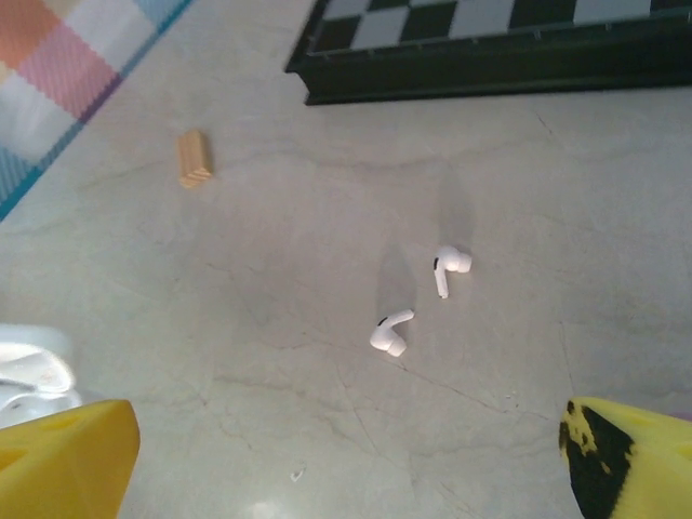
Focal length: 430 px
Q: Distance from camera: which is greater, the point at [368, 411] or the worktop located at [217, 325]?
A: The worktop located at [217, 325].
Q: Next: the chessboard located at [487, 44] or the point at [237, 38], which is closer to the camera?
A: The chessboard located at [487, 44].
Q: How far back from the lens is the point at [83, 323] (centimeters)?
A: 39.0 cm.
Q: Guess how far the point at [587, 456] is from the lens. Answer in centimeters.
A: 8.3 cm.
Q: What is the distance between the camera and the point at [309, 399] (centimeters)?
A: 27.5 cm.
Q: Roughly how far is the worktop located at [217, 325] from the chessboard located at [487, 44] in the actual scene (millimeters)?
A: 280 mm.
